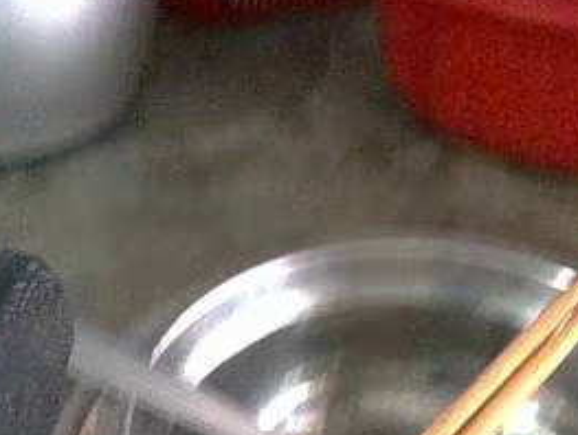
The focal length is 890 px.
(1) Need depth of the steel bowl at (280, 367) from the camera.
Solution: 9.9 inches, roughly.
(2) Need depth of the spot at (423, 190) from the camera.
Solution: 15.9 inches, roughly.
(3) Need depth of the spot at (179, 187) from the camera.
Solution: 15.8 inches, roughly.
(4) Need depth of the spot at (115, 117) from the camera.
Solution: 17.5 inches, roughly.
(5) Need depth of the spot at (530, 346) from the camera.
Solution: 8.8 inches, roughly.
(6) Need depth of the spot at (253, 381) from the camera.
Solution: 9.7 inches, roughly.
